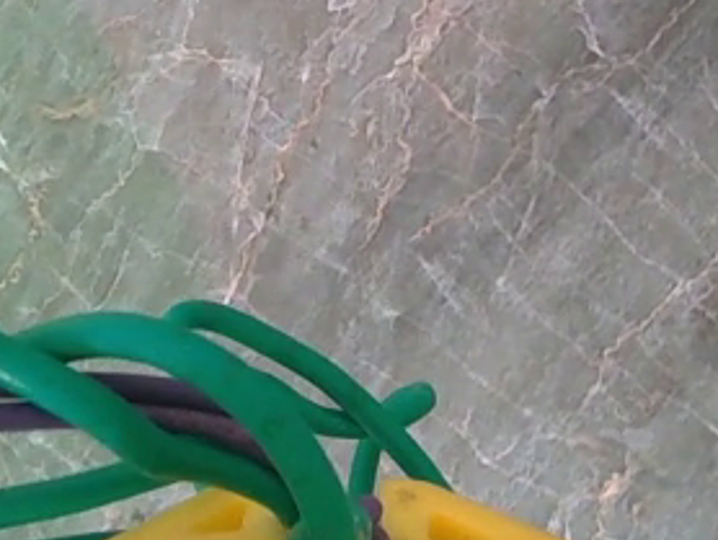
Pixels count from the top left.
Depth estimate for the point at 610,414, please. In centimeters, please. It's roughly 17.1cm from the lens.
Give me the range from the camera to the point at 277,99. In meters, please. 0.210m from the camera.
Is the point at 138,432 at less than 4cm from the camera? no
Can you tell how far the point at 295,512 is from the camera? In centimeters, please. 8.3cm or so.
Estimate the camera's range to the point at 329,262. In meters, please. 0.203m or so.
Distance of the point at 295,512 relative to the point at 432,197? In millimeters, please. Around 112mm.
